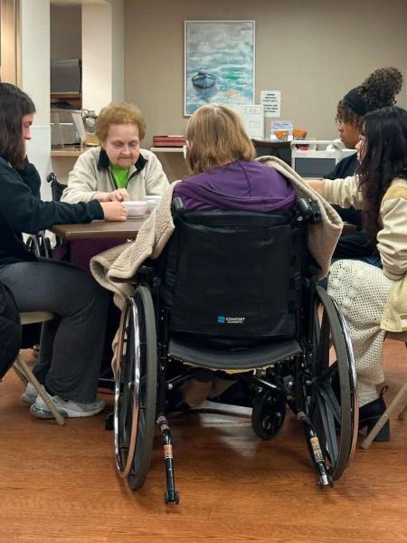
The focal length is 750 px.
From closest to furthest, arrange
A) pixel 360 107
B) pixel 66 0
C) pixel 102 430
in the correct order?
1. pixel 102 430
2. pixel 360 107
3. pixel 66 0

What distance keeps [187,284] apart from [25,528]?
0.75m

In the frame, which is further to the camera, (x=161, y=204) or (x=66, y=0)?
(x=66, y=0)

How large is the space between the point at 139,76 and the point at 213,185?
17.9 feet

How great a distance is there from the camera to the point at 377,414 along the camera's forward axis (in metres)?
2.51

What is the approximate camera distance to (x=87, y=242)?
9.73 ft

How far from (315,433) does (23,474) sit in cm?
86

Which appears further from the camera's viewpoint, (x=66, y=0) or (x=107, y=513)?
(x=66, y=0)

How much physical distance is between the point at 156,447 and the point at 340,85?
541 centimetres

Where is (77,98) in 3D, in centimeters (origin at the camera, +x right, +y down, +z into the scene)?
(-112, -154, 668)

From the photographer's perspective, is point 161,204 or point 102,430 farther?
point 102,430

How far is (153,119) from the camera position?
7.29 m

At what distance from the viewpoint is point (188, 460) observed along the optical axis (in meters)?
2.33

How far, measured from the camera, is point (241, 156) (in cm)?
216

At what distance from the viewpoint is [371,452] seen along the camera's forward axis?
7.95ft

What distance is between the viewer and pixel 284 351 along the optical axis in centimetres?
211

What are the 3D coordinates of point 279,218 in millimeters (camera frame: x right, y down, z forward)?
(209, -145, 2053)

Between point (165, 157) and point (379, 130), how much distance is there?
191 inches

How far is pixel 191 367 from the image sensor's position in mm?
2268

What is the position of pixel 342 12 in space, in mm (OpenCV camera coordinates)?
(1299, -2425, 7016)

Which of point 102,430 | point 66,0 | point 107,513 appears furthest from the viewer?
point 66,0

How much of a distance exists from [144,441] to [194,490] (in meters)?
0.27

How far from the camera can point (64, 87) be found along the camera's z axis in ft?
21.7
